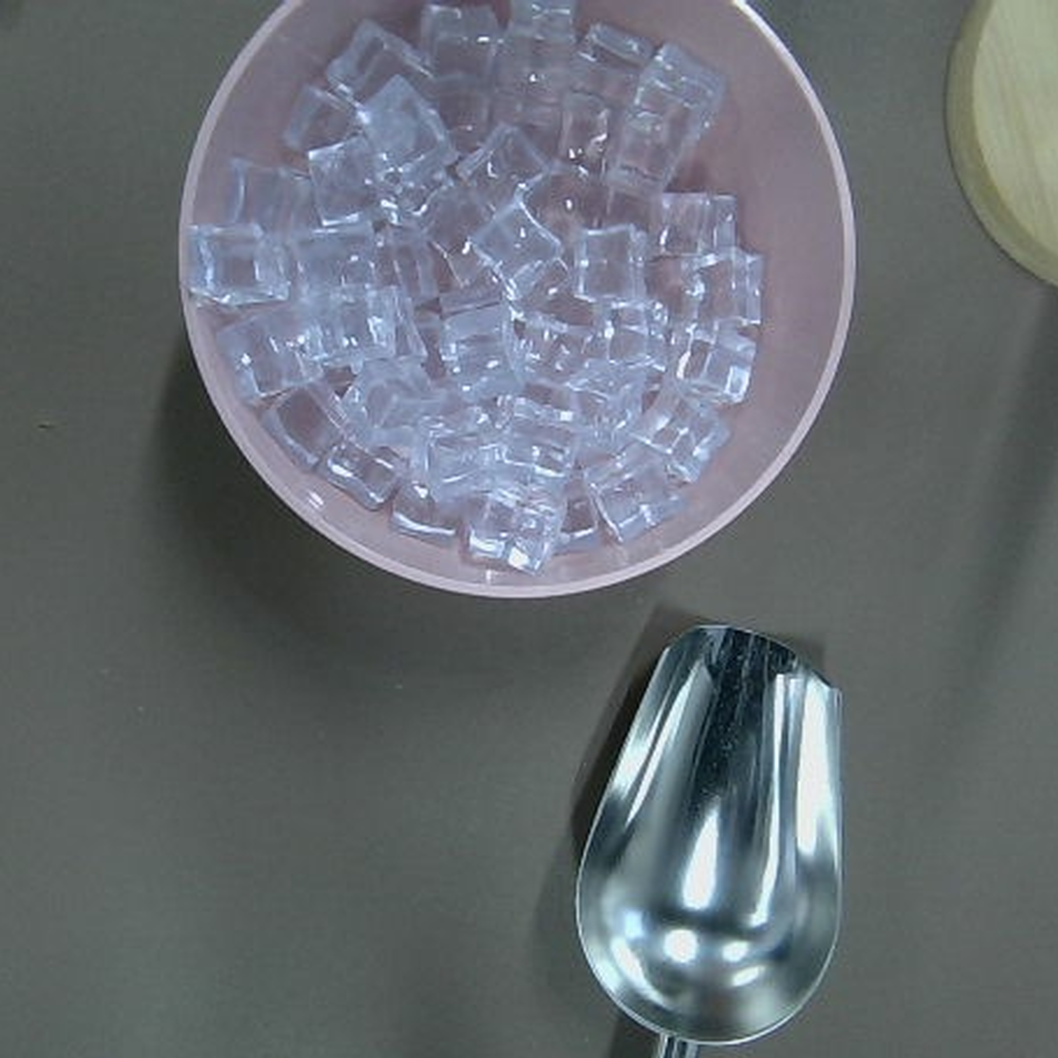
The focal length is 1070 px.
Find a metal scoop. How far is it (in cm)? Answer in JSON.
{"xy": [705, 894], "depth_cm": 39.9}
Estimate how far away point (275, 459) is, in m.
0.320
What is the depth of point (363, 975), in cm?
42.4
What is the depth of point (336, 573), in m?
0.416
